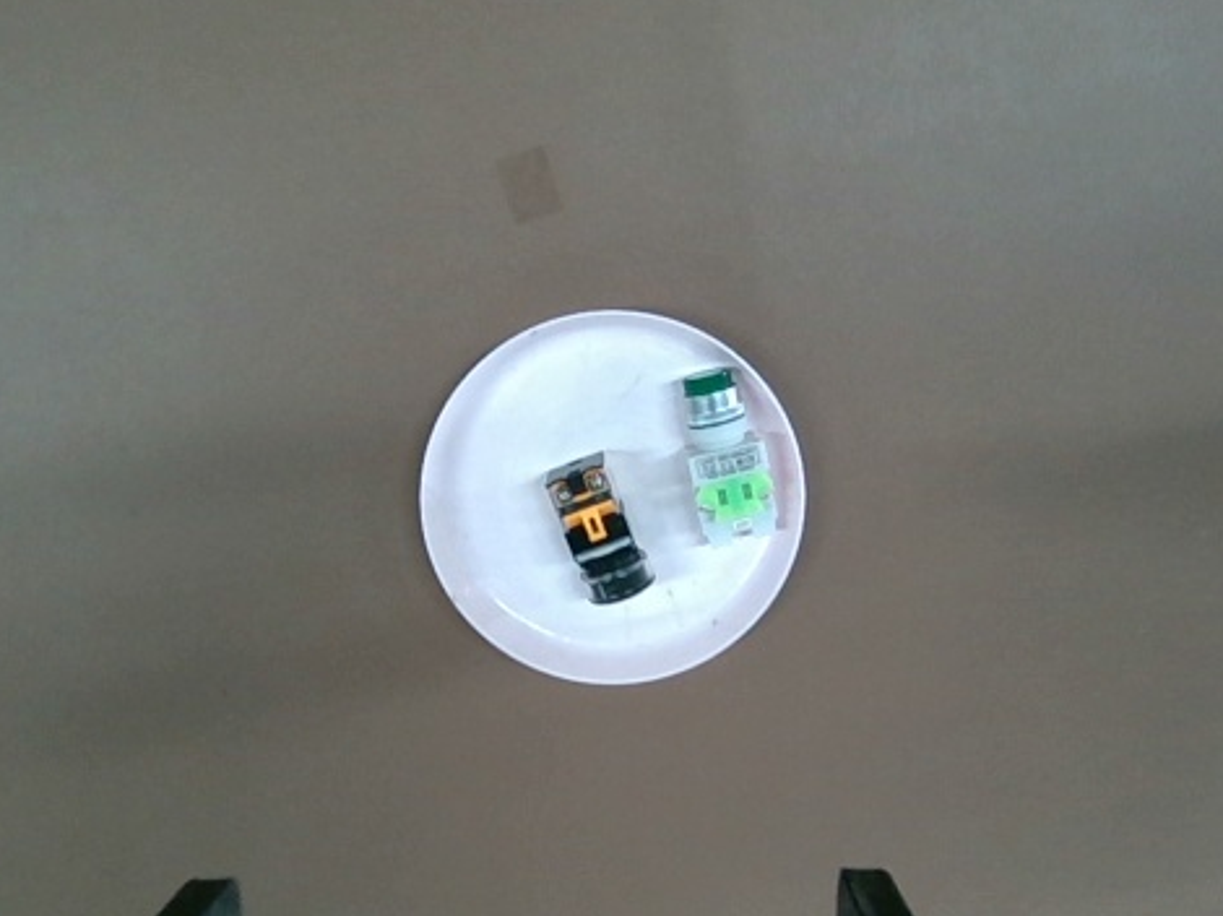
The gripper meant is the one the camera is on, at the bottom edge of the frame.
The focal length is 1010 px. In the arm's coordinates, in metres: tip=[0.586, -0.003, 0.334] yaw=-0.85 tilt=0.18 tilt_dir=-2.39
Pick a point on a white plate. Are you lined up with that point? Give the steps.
White plate: pixel (581, 386)
Going straight down, the gripper lands at: (581, 475)
Error right in the image ~ 0.000 m
Error up in the image ~ 0.037 m
Image right, in the arm's axes = (cos(yaw), sin(yaw)) = (cos(-0.85), sin(-0.85)) = (0.660, -0.751)
Image up, in the arm's axes = (-sin(yaw), cos(yaw)) = (0.751, 0.660)
Move = error right * image right + error up * image up = 0.000 * (0.660, -0.751) + 0.037 * (0.751, 0.660) = (0.028, 0.024) m
Goal = tip + move = (0.586, -0.003) + (0.028, 0.024) = (0.614, 0.021) m
Length of the move = sqrt(0.028**2 + 0.024**2) = 0.037 m
Lined up (within 0.02 m)? 0.037 >= 0.02, so no
